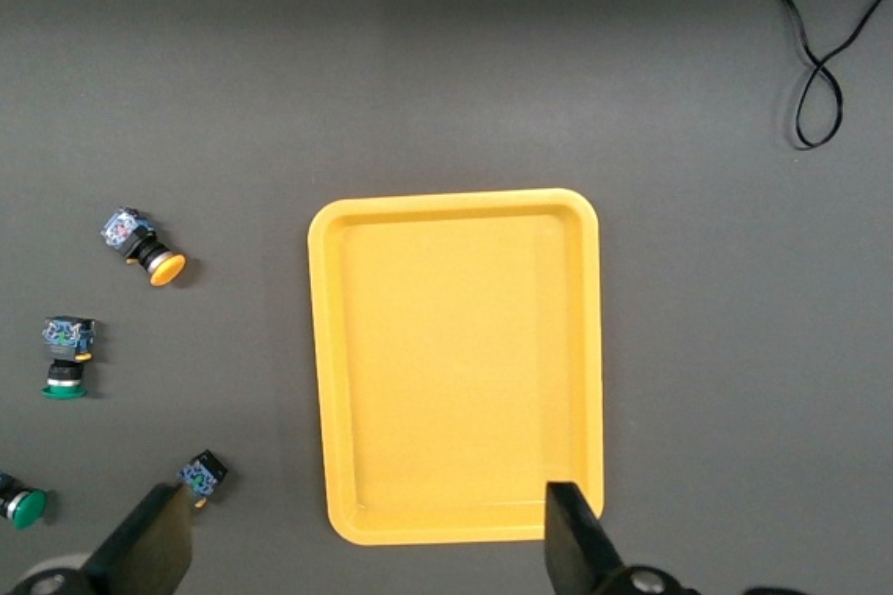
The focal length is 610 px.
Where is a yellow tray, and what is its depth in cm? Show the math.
Location: (457, 363)
Edge pixels: (451, 193), (467, 543)
Apparent span = sqrt((467 - 451)^2 + (543 - 193)^2) = 350 px
Physical span ≈ 33.9 cm
Distance = focal length * physical span / apparent span = 610 * 33.9 / 350 = 59.1 cm
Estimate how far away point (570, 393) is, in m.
0.59
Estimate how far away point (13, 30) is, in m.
0.59
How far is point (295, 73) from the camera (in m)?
0.58
